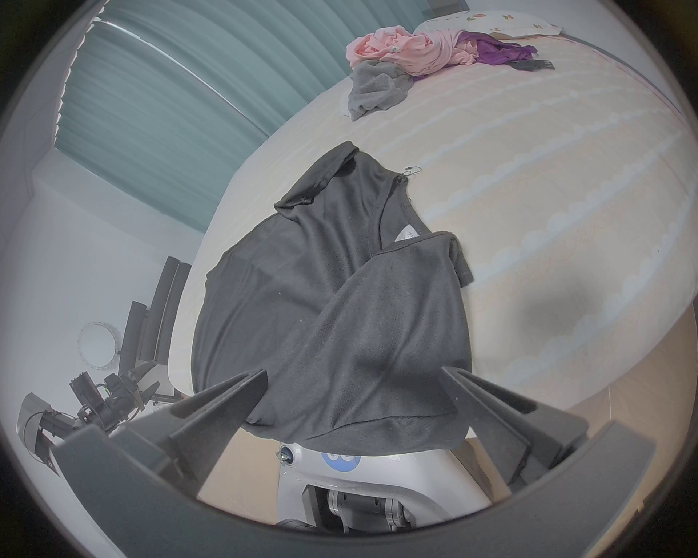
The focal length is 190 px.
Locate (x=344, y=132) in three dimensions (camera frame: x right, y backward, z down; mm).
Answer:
(-9, -351, -324)

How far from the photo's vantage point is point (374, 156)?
0.826 feet

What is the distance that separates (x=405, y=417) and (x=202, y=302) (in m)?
0.601

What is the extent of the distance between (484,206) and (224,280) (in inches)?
19.29

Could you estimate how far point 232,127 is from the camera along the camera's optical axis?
44.20 inches

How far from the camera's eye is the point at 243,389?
0.067 metres

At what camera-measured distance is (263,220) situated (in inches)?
14.87

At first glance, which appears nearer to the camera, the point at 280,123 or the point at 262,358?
the point at 262,358

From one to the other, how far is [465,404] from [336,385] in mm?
109

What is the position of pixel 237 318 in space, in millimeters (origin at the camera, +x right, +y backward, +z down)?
(-195, -297, 70)

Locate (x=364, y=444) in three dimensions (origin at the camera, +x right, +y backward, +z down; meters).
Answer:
(0.012, -0.115, 0.127)

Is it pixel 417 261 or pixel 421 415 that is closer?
pixel 421 415

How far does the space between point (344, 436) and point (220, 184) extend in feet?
7.473

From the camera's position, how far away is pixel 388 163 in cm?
22.9

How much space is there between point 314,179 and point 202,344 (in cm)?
43.5

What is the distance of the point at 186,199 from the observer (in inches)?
64.46

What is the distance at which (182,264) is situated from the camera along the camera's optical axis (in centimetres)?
177.7

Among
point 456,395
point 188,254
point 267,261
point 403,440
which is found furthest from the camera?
point 188,254

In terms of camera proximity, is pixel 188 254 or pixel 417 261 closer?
pixel 417 261

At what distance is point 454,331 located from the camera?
11.8 centimetres

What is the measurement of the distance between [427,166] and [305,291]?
0.208m

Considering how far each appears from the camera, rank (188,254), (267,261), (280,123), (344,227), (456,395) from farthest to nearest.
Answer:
(188,254), (280,123), (267,261), (344,227), (456,395)

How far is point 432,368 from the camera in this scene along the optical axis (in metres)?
0.115
